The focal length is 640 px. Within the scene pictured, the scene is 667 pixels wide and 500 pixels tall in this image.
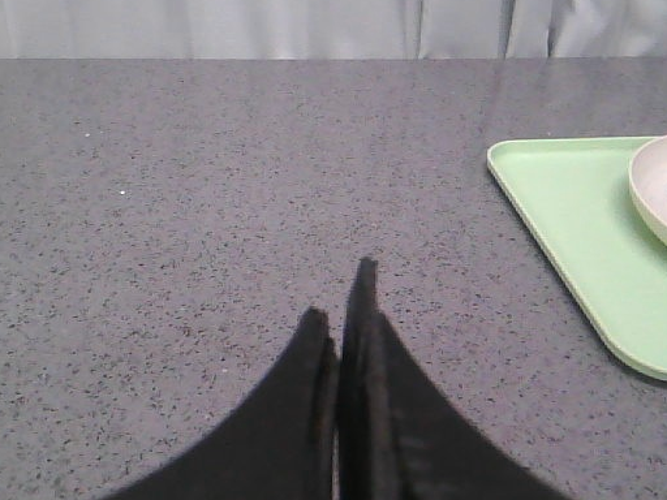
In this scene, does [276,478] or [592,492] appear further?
[592,492]

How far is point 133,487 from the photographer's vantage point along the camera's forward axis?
62 mm

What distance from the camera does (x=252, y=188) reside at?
1.624ft

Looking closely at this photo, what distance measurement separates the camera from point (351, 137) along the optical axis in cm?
57.0

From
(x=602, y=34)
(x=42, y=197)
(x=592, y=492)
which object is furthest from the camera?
(x=602, y=34)

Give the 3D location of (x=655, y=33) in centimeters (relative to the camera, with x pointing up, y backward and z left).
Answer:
(26.6, -76.4, -39.5)

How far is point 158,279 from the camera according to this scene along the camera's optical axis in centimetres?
40.4

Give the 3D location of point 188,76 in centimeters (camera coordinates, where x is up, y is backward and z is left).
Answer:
(18.3, -67.0, 15.3)

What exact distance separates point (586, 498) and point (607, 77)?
56.1 cm

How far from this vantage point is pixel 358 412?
0.318 ft

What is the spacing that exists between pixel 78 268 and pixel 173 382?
0.119m

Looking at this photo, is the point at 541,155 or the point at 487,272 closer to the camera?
the point at 487,272

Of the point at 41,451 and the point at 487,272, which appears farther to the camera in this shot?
the point at 487,272

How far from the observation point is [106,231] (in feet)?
1.454

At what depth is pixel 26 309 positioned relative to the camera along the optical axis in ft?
1.242

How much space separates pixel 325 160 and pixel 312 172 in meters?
0.023

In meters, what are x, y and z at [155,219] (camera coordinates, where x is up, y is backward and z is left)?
(0.022, -0.455, 0.125)

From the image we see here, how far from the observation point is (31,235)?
0.436m

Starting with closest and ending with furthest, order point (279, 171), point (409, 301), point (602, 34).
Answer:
point (409, 301) < point (279, 171) < point (602, 34)

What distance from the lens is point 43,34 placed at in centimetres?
67.4

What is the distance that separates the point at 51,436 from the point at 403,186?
302mm

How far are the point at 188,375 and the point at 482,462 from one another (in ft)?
0.952

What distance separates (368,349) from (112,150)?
1.587 ft
